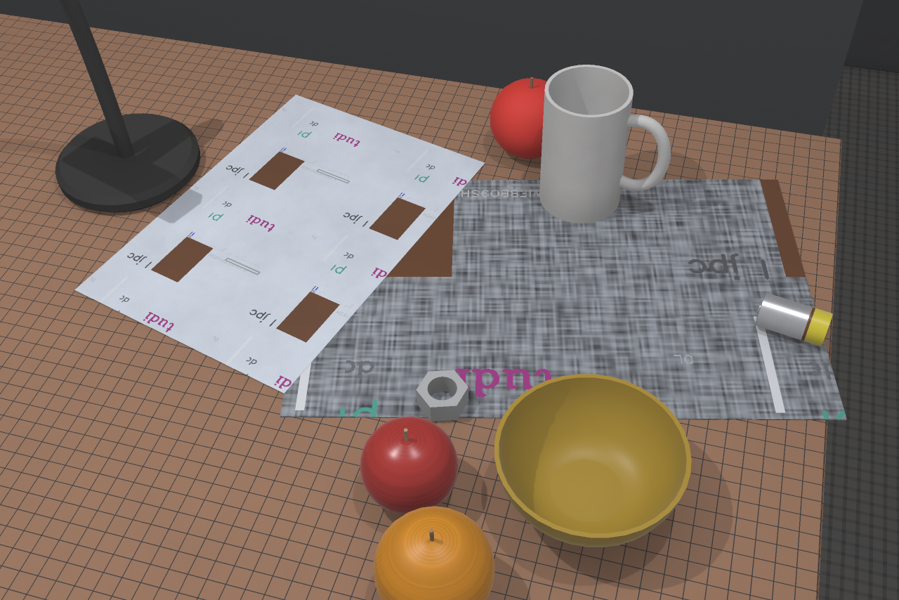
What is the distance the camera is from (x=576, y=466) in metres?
0.701

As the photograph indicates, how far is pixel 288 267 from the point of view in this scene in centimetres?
84.0

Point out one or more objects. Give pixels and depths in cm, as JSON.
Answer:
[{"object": "mug", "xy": [591, 143], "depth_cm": 80.4}, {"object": "nut", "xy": [442, 384], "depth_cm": 74.4}]

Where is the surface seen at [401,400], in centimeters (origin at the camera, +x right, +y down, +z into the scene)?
(-3.5, 7.3, 74.5)

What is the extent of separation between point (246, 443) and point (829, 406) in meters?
0.412

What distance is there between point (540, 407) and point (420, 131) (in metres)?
0.357

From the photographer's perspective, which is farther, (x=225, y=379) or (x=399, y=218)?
(x=399, y=218)

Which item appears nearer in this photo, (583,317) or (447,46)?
(583,317)

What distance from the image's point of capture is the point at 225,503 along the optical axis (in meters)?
0.692

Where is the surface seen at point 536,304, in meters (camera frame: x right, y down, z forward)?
(0.068, 0.004, 0.805)

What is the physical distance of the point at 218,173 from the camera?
92.2cm

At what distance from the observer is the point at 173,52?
41.53 inches

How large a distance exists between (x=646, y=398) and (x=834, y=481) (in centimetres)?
122.4

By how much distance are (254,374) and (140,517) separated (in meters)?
0.134

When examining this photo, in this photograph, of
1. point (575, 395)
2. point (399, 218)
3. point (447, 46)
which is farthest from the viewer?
point (447, 46)

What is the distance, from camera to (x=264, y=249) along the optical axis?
0.855m

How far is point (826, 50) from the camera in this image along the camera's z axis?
110.8 centimetres

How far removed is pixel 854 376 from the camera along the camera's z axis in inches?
75.33
